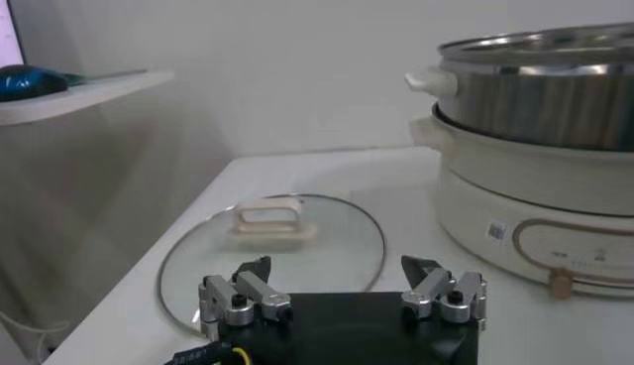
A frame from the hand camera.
What's the distance between the point at x=150, y=175 and the point at x=270, y=231?
[A] 549mm [B] 298mm
Answer: [A] 549mm
How far away does the point at x=230, y=195 sit from the point where this was shot?
[A] 590mm [B] 374mm
Answer: [A] 590mm
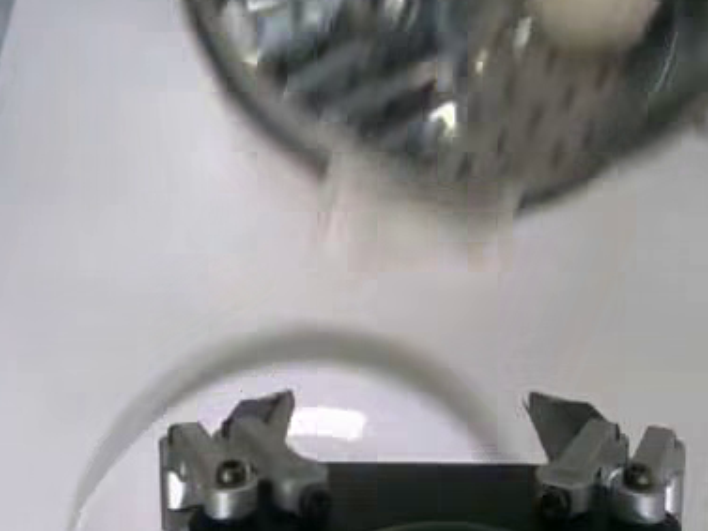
What's the distance between the point at x=626, y=30 and the point at x=577, y=513?
[A] 277mm [B] 456mm [C] 168mm
Answer: [A] 277mm
How far away does the point at x=89, y=254 sit from the point where this was shot?
[A] 213mm [B] 913mm [C] 103mm [D] 441mm
Answer: [D] 441mm
